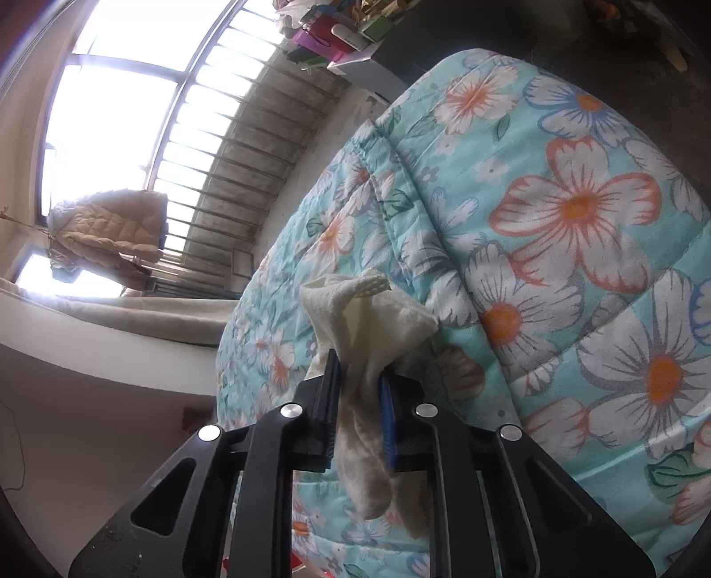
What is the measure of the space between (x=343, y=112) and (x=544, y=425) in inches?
71.55

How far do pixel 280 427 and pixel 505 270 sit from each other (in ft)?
0.322

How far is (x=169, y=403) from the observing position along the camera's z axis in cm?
89.8

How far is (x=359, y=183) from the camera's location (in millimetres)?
199

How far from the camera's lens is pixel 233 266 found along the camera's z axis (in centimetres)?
189.3

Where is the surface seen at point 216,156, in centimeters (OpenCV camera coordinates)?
(-102.1, -94.9, 153.9)

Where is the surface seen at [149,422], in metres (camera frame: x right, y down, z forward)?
(-1.000, 0.609, 0.874)

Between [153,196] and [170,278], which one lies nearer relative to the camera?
[153,196]

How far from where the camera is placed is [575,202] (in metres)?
0.081

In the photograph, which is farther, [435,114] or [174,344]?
[174,344]

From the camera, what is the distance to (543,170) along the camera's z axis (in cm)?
9.3

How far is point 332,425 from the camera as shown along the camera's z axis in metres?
0.074

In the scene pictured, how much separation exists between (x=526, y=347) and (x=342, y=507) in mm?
153

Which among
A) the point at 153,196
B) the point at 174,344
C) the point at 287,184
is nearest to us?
the point at 174,344

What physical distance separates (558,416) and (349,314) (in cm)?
8.9

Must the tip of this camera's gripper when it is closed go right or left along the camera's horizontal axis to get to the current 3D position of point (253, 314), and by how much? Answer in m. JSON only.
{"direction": "left", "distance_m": 0.145}

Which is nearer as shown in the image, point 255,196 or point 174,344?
point 174,344

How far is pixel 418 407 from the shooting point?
3.06 inches

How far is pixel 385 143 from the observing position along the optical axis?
0.183 m

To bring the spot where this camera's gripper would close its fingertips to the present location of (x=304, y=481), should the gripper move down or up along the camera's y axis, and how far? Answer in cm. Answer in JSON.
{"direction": "down", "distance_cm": 11.3}

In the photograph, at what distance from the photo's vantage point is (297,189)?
1.644m

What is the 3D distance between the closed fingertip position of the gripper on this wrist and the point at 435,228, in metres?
0.077

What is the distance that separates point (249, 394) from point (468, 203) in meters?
0.307

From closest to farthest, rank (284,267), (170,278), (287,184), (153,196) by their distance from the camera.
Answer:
(284,267) → (153,196) → (170,278) → (287,184)

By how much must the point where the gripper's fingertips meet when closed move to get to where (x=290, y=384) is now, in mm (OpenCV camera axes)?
(-62, 41, 85)

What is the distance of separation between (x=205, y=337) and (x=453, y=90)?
1391 millimetres

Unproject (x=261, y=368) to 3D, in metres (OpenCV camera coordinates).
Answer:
(-0.111, 0.083, 0.276)
